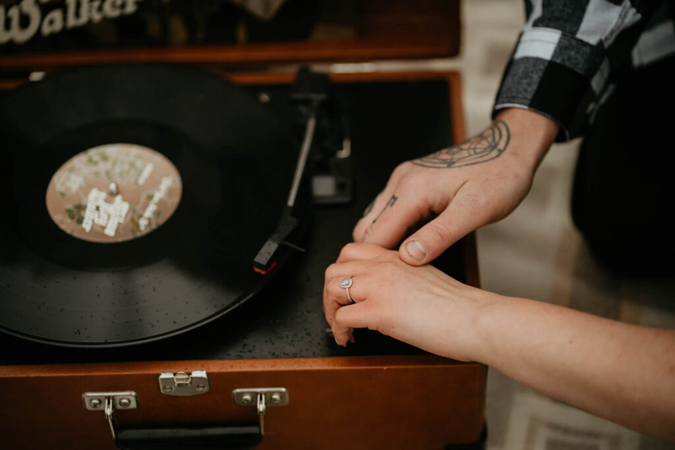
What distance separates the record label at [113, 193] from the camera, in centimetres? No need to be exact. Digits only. 63
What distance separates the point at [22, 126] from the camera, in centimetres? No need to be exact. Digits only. 66
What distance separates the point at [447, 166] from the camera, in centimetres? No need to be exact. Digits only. 61
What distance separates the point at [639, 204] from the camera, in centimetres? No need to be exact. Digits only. 77
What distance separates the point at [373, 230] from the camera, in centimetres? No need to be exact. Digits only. 59
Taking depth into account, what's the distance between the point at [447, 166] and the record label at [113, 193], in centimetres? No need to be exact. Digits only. 24
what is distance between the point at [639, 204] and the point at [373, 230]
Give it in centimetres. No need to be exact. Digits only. 30
